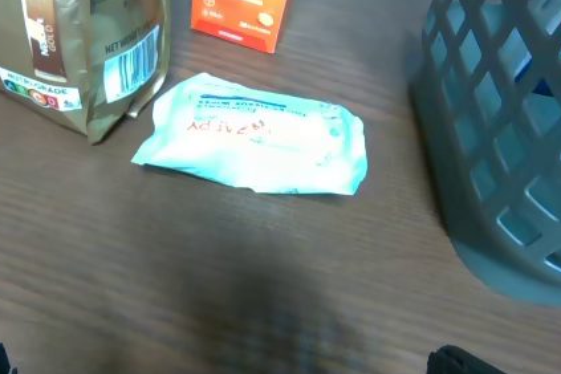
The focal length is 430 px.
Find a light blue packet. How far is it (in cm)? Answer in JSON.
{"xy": [269, 142], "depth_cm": 23.4}
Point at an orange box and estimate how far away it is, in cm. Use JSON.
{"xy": [239, 3], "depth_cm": 30.1}
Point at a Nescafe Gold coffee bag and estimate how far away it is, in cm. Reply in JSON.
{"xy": [57, 37], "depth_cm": 19.9}
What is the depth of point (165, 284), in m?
0.212
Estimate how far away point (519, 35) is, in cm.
19.3
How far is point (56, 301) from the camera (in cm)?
20.1
